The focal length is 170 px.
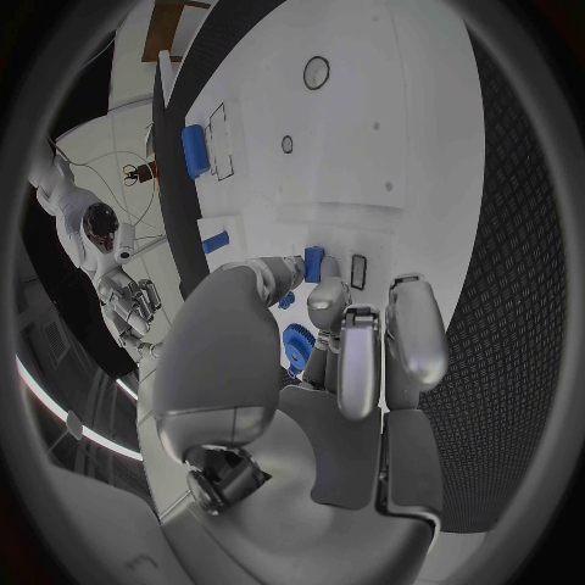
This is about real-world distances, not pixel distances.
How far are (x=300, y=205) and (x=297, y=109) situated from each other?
0.07 m

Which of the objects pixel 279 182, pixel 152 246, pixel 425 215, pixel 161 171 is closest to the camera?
pixel 425 215

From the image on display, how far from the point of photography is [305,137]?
0.342ft

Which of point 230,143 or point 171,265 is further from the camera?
point 171,265

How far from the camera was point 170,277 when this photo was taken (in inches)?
56.09

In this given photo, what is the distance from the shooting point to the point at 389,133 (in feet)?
0.23

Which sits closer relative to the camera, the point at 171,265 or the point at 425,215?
the point at 425,215

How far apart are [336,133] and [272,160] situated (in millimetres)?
67

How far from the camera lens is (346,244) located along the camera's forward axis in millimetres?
121

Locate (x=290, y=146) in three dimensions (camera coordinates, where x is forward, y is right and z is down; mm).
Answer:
(115, -4, -95)

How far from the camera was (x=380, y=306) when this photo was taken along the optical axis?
4.71 inches

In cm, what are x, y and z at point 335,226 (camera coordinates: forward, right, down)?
(12.3, 3.2, -4.2)

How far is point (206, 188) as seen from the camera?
9.45 inches

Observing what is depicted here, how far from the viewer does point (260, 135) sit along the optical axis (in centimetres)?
13.2

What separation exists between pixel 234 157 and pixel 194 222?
10.43 inches

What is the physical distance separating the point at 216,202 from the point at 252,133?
0.424ft

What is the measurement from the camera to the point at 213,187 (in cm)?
22.4
